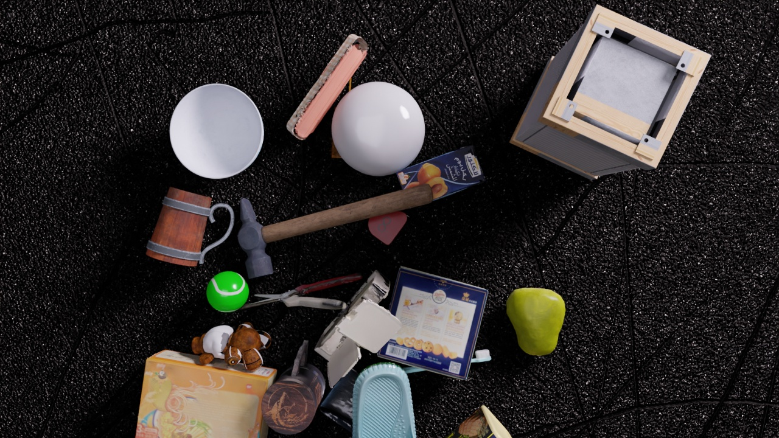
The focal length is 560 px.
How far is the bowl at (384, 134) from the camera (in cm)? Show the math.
Opposite edges: (378, 81), (378, 176)
Actual size ~ 14.8 cm
Apparent size = 176 - 81 = 95 px
Depth = focal length * actual size / apparent size = 560 * 14.8 / 95 = 87.2 cm
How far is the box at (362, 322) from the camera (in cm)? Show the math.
Opposite edges: (375, 271), (329, 386)
Actual size ~ 18.3 cm
Apparent size = sqrt((375 - 329)**2 + (386 - 271)**2) = 124 px
Depth = focal length * actual size / apparent size = 560 * 18.3 / 124 = 82.6 cm
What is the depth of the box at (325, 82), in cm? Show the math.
Opposite edges: (362, 37), (293, 135)
Actual size ~ 18.9 cm
Apparent size = sqrt((362 - 293)**2 + (135 - 37)**2) = 120 px
Depth = focal length * actual size / apparent size = 560 * 18.9 / 120 = 88.2 cm
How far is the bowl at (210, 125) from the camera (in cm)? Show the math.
Opposite edges: (216, 83), (216, 179)
Actual size ~ 15.1 cm
Apparent size = 179 - 83 = 96 px
Depth = focal length * actual size / apparent size = 560 * 15.1 / 96 = 88.1 cm
